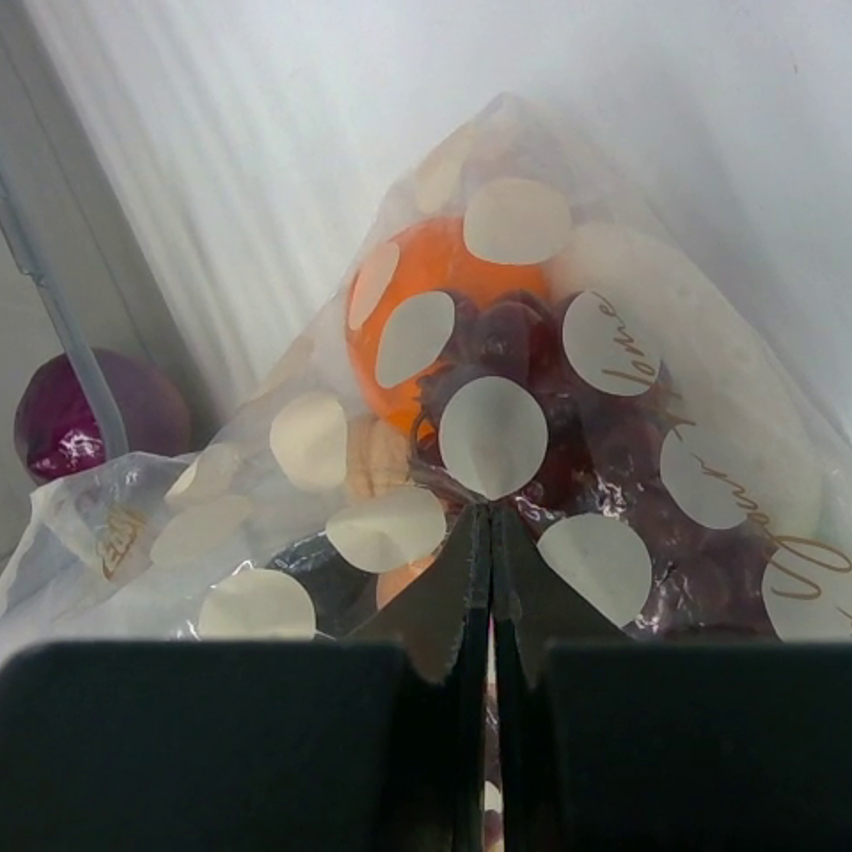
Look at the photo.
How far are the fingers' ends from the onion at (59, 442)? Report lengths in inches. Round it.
9 inches.
